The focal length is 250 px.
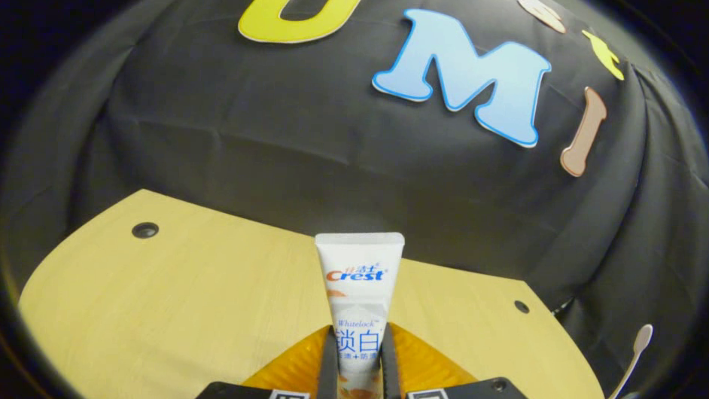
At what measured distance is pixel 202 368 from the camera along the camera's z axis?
162 millimetres

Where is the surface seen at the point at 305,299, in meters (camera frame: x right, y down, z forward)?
(-0.079, 0.176, 0.342)

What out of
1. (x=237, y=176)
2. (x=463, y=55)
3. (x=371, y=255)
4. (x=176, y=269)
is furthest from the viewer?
(x=237, y=176)

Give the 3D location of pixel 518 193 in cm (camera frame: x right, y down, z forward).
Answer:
(41.0, -2.9, 50.7)

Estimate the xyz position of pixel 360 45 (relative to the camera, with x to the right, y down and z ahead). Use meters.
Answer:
(0.011, -0.379, 0.419)

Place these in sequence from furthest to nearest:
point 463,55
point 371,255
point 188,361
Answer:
point 463,55 → point 188,361 → point 371,255

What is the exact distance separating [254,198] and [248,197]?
0.054 feet

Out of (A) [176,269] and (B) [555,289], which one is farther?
(B) [555,289]

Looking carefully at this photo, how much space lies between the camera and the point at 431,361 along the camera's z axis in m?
0.082

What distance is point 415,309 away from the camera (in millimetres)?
400

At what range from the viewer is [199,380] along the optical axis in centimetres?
14.4

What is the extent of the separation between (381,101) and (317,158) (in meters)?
0.193

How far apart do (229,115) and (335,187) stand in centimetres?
32.7

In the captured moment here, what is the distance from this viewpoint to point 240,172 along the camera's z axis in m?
0.527

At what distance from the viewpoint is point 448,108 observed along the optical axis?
444 millimetres

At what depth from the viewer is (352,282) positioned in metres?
0.094

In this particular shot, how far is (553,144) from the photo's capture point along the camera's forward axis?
430 mm

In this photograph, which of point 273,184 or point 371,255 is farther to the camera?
point 273,184

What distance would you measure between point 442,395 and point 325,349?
2.54 inches

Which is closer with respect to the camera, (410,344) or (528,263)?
(410,344)

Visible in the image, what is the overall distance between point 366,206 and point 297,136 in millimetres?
234

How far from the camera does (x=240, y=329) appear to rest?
0.244 m

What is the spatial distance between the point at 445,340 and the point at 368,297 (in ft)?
1.190
